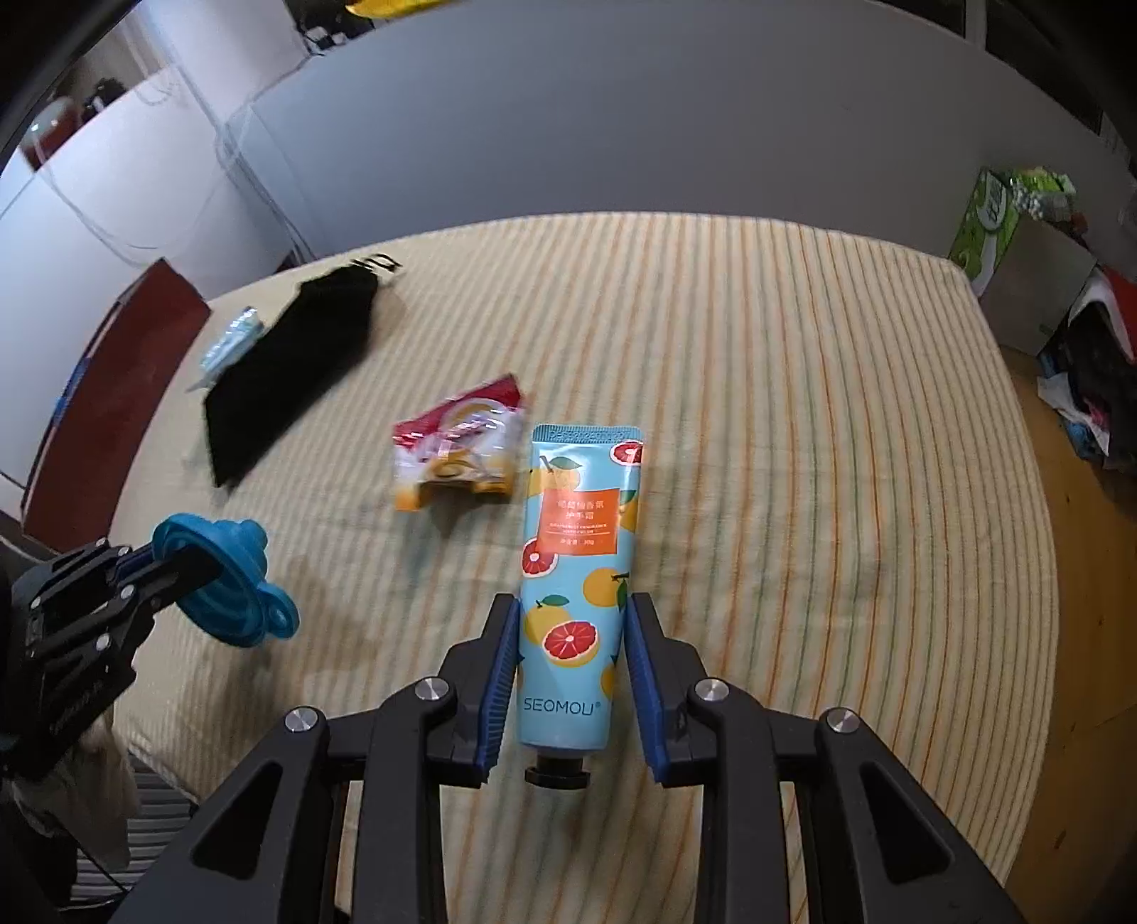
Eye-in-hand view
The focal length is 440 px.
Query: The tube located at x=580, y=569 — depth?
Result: about 0.126 metres
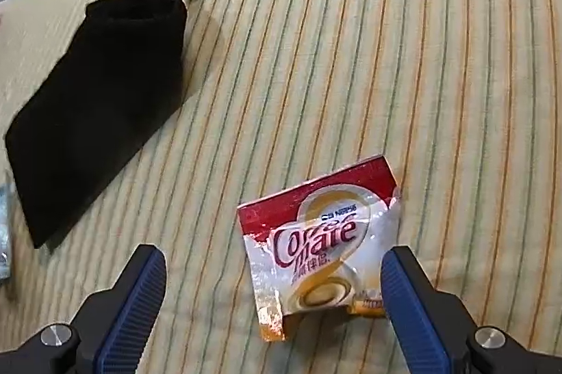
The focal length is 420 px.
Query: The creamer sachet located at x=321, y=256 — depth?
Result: about 0.142 metres
